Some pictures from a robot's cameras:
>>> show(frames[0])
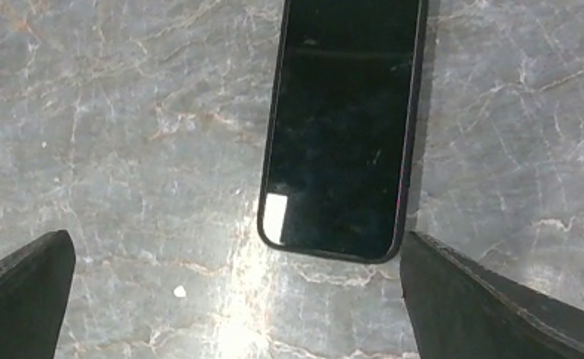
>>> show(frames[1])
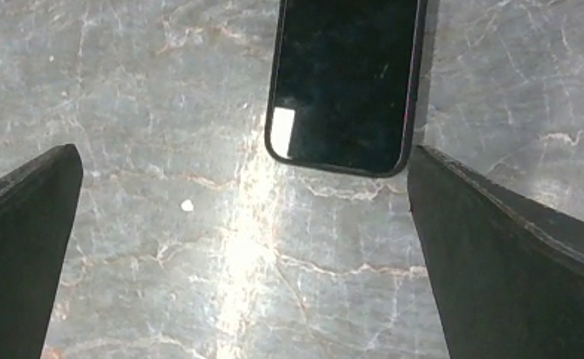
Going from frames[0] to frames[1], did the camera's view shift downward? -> yes
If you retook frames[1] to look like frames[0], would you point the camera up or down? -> up
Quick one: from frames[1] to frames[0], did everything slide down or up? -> down
